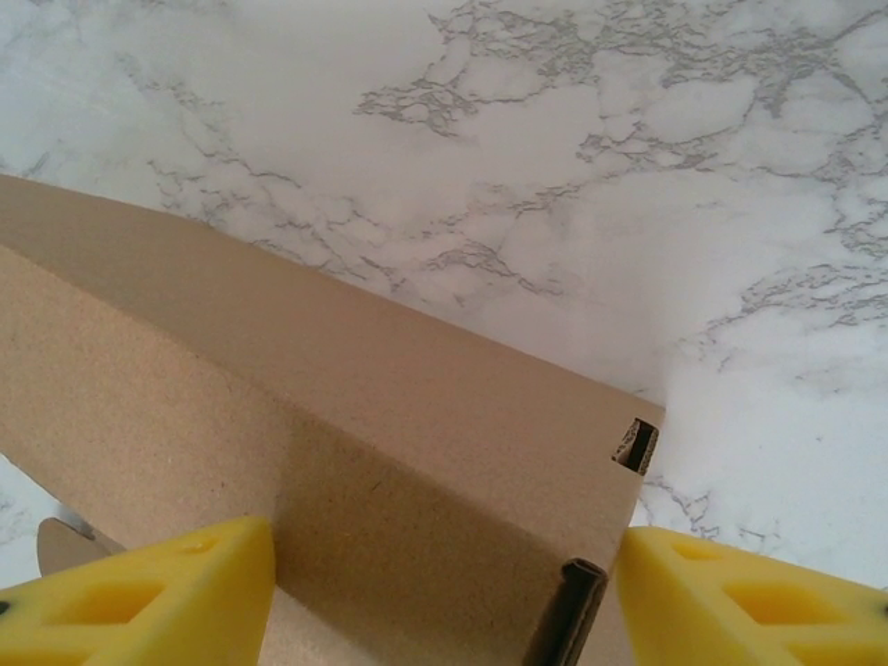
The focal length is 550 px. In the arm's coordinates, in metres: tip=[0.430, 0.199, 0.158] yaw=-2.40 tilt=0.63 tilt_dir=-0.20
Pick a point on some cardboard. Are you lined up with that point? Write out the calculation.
Cardboard: at (196, 380)
Spot straight below the gripper: (447, 548)
Offset right in the picture ≈ -0.046 m
Offset up in the picture ≈ 0.028 m
Picture right, in the arm's axes = (cos(yaw), sin(yaw)) = (cos(-2.40), sin(-2.40)) = (-0.737, -0.675)
Picture up, in the arm's axes = (-sin(yaw), cos(yaw)) = (0.675, -0.737)
Move = offset right × picture right + offset up × picture up = -0.046 × (-0.737, -0.675) + 0.028 × (0.675, -0.737) = (0.053, 0.010) m
Target = tip + move = (0.430, 0.199) + (0.053, 0.010) = (0.483, 0.209) m
Length of the move = √(0.053² + 0.010²) = 0.054 m
Lined up (within 0.02 m)? 0.054 ≥ 0.02, so no
